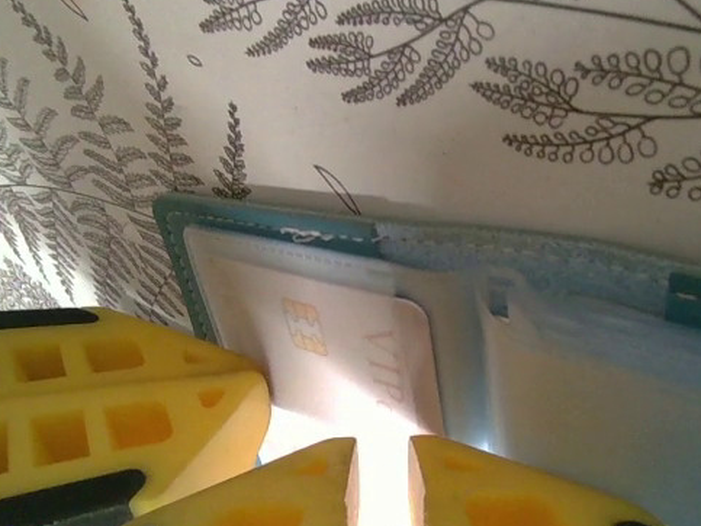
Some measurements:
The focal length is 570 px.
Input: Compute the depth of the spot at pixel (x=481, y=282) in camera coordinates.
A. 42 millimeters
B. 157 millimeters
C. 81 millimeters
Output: C
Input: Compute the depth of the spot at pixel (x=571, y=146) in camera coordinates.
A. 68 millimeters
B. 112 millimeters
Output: A
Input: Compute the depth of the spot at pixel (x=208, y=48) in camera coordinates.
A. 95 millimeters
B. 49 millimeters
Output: A
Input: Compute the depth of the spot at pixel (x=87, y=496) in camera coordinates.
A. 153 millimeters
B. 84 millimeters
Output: B
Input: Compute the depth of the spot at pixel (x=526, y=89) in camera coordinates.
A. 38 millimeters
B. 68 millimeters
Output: B
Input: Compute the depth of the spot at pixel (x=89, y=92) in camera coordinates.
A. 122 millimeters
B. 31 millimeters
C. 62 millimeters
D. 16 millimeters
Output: A
